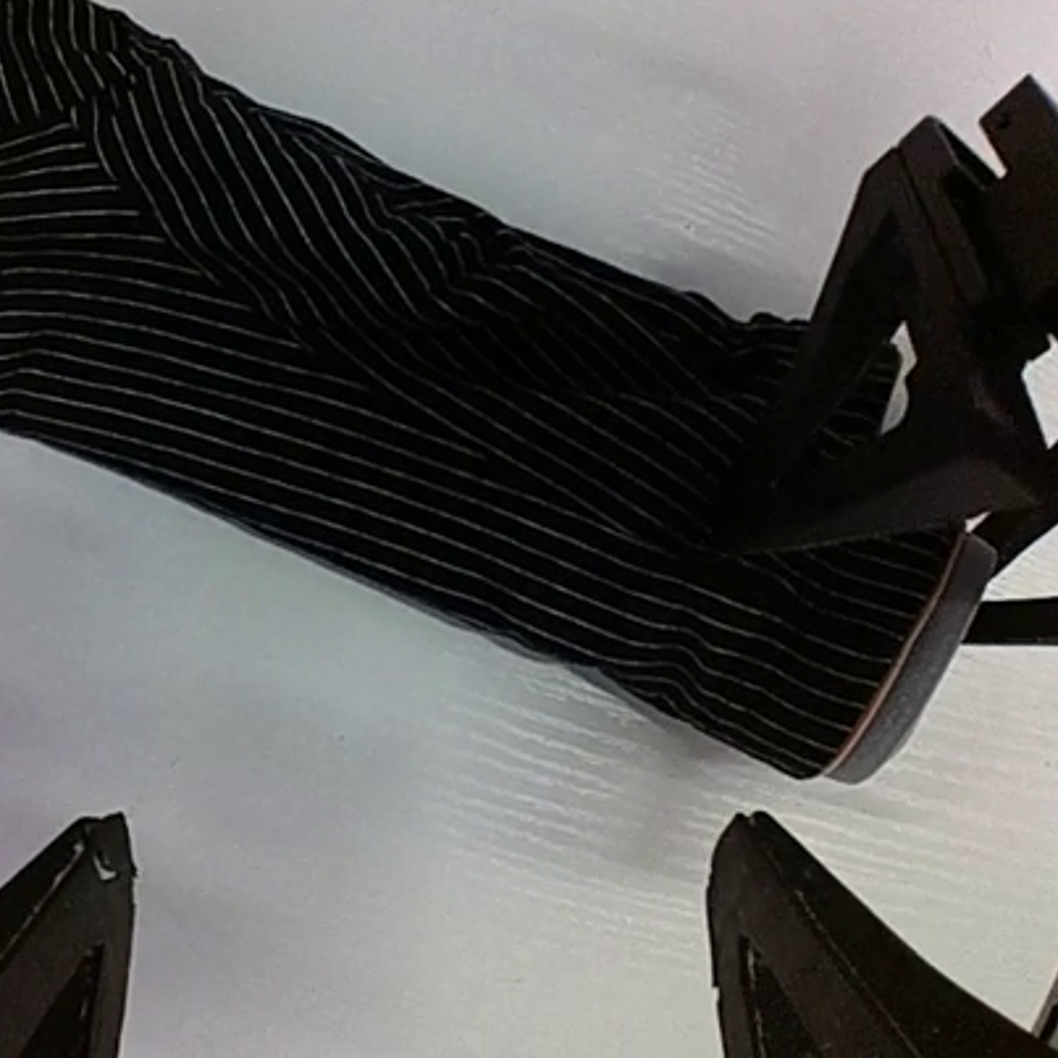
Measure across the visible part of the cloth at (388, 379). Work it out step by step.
True span ~ 8.7 cm
Opposite edges: (309, 552), (469, 204)
Span in pixels = sqrt((469 - 309)**2 + (552 - 204)**2) = 383 px
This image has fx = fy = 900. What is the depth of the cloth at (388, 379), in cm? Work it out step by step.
Distance from the camera = focal length * true span / span in pixels = 900 * 8.7 / 383 = 20.4 cm
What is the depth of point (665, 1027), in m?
0.185
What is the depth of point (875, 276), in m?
0.147
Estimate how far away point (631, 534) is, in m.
0.183
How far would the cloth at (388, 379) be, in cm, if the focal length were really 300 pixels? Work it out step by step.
Distance from the camera = focal length * true span / span in pixels = 300 * 8.7 / 383 = 6.8 cm
